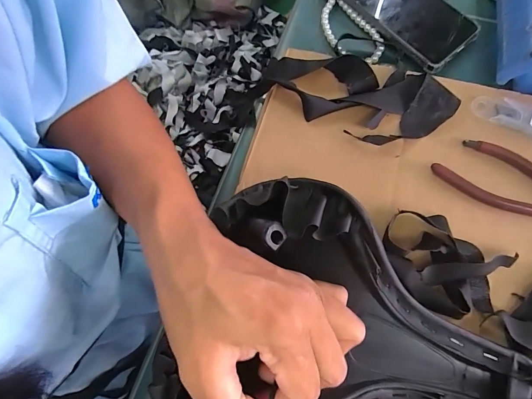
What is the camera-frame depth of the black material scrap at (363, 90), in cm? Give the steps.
Opposite edges: (263, 73), (450, 118)
Real span across the view ~ 17.3 cm
Apparent span = sqrt((450 - 263)**2 + (118 - 73)**2) = 192 px
Focal length ~ 320 px
Depth = focal length * real span / apparent span = 320 * 17.3 / 192 = 28.8 cm
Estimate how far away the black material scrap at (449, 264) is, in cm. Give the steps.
Opposite edges: (382, 237), (490, 295)
Real span across the view ~ 9.1 cm
Apparent span = sqrt((490 - 382)**2 + (295 - 237)**2) = 123 px
Depth = focal length * real span / apparent span = 320 * 9.1 / 123 = 23.7 cm
